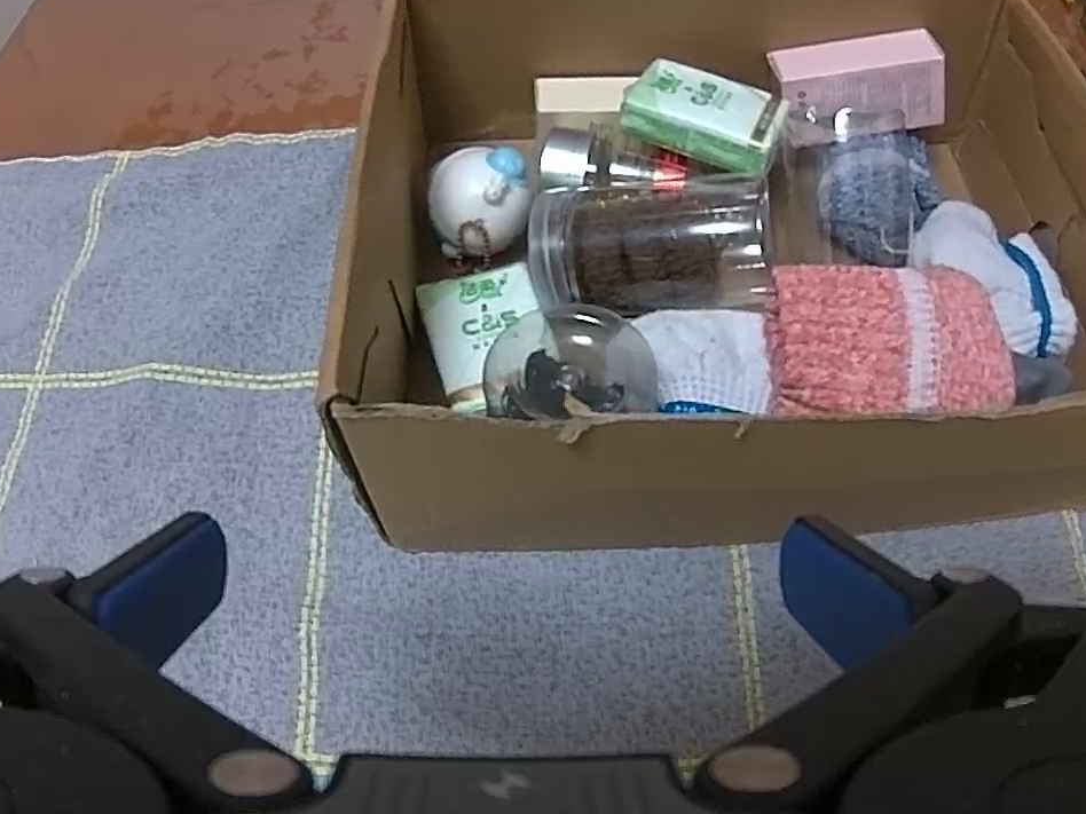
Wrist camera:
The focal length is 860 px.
Question: After a pan to centre the pink carton at pixel x=858, y=72 that stops halfway, on which side of centre does the pink carton at pixel x=858, y=72 remain, left or right?
A: right
B: left
Answer: A

Question: Should a planner that only sees the left half of the picture be able to grasp the pink knitted roll?
A: no
B: yes
Answer: A

Question: Which side edge of the image, left or right, would the open cardboard box at pixel x=766, y=479 reach if pushed sideways along the longest route out?
A: left
B: right
Answer: A

Question: If the photo were rotated a quarter turn counterclockwise, would the pink carton at pixel x=858, y=72 end up nearer the top or bottom?
A: bottom
B: top
Answer: B

